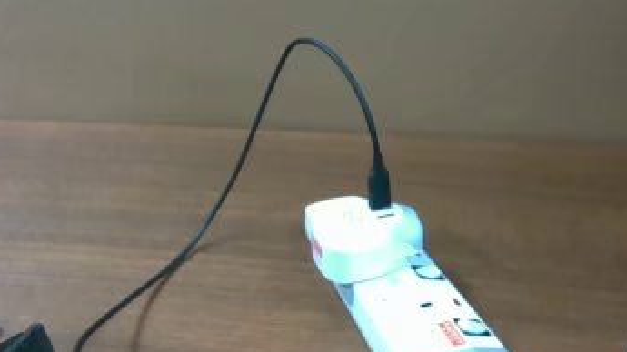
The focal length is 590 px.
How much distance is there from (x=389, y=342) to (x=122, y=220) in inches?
10.36

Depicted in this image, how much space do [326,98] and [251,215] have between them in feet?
0.638

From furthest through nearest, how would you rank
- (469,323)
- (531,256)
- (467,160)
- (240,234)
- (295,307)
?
1. (467,160)
2. (240,234)
3. (531,256)
4. (295,307)
5. (469,323)

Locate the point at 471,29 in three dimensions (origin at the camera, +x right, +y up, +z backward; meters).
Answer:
(0.160, 0.148, -0.582)

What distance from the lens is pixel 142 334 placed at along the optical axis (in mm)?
375

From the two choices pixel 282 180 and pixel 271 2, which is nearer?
pixel 282 180

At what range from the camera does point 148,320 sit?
1.268ft

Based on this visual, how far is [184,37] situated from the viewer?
0.628m

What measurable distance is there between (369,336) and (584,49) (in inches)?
15.49

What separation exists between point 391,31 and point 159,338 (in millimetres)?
376

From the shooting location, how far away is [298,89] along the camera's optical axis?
25.18 inches

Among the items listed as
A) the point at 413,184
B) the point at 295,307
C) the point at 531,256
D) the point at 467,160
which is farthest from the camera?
the point at 467,160

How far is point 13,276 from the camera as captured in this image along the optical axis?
43.0cm

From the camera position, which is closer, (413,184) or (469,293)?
(469,293)

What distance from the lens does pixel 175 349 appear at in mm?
363

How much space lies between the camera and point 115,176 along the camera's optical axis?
22.24 inches

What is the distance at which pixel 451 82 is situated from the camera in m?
0.611

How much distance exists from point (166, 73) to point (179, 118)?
0.054 m

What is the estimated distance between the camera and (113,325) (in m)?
0.382

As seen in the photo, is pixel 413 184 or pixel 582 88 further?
pixel 582 88

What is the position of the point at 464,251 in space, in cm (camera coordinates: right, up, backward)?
(11.5, -5.7, -44.5)

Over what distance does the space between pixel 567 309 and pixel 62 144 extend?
1.693ft

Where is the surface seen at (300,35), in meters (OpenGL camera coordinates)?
(-0.013, 0.147, -0.611)
